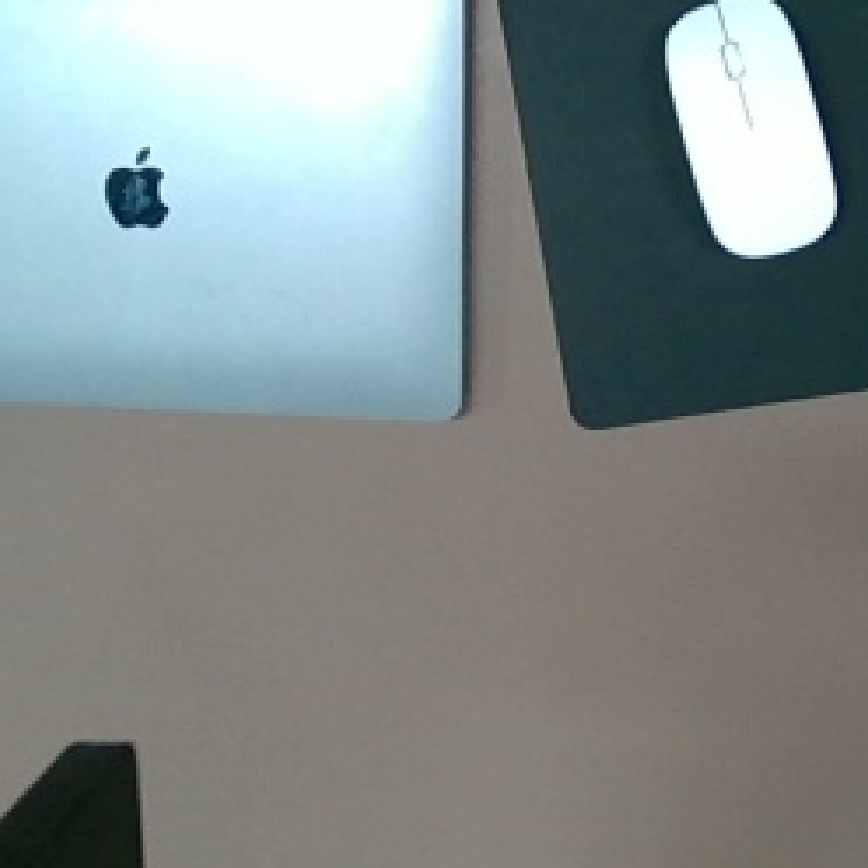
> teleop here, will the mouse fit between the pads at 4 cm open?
No.
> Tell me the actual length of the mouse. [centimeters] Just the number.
11.2
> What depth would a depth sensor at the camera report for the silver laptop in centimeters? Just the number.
61.9
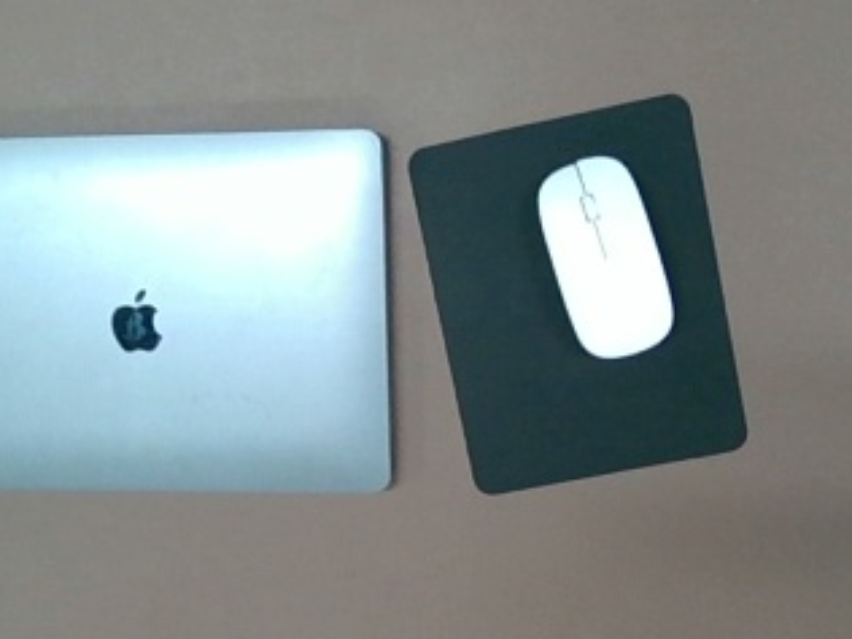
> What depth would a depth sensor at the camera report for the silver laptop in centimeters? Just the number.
62.3
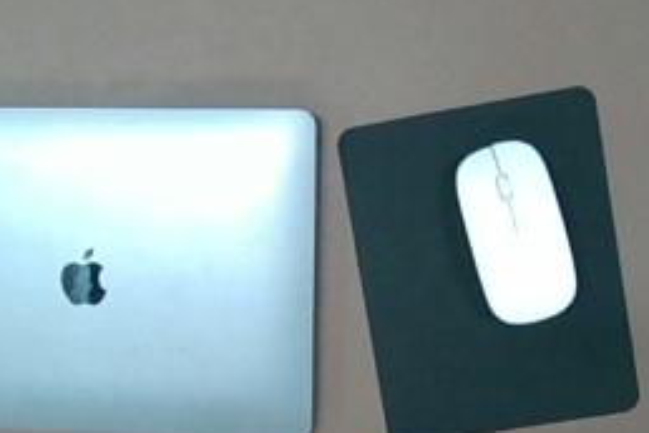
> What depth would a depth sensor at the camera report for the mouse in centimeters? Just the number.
59.8
